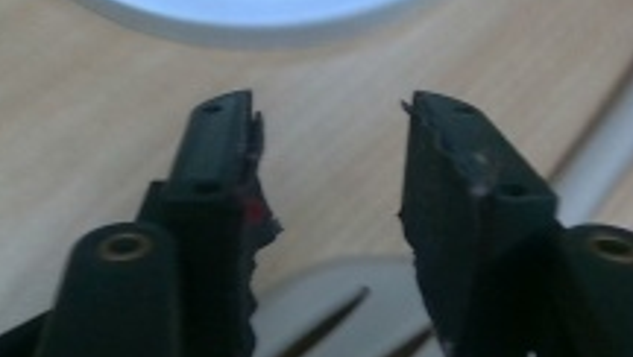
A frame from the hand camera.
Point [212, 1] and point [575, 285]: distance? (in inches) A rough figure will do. Approximately 6 in
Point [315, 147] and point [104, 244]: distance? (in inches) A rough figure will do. Approximately 5 in
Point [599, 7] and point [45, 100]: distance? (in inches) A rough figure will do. Approximately 7 in
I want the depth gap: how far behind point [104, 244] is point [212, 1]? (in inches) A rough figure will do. Approximately 5 in
